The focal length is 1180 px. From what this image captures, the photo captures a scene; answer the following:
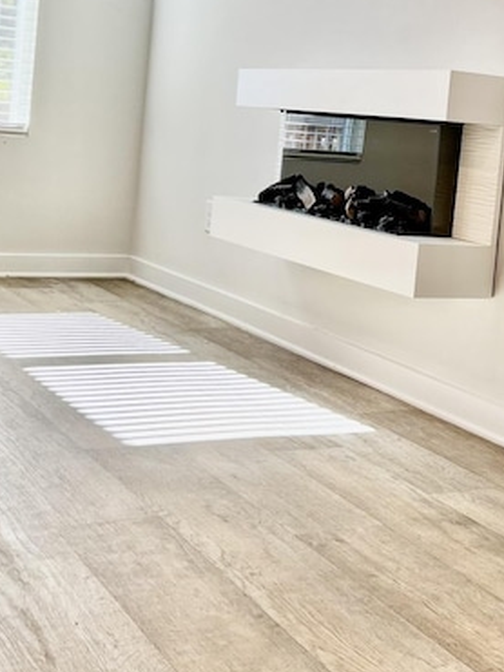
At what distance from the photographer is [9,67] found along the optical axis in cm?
531

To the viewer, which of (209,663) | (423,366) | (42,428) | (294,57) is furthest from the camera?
(294,57)

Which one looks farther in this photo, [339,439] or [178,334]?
[178,334]

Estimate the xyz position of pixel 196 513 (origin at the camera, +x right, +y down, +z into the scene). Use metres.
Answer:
(-0.11, 0.35, 2.47)

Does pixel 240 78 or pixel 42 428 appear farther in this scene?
pixel 240 78

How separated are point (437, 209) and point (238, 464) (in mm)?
953

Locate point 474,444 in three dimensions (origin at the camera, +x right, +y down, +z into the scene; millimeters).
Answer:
(592, 288, 3165)

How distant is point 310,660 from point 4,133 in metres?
3.92

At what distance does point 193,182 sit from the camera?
16.7 feet

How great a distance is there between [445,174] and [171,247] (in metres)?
2.24

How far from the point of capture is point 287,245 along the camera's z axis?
3.76 m

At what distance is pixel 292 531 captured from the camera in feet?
7.88

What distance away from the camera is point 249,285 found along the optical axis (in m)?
4.61

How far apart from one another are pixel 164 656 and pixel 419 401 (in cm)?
184

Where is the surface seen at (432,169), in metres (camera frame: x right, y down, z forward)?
(0.51, -0.47, 3.26)

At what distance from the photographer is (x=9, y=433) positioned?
9.66 feet

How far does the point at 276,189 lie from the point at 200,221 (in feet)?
3.33

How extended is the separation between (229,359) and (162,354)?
222 millimetres

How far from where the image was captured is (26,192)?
5.43 metres

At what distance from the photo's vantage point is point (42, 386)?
3420mm

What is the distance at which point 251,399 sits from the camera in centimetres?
347

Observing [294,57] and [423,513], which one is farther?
[294,57]

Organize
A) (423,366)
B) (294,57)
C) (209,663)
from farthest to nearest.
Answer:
(294,57) > (423,366) > (209,663)
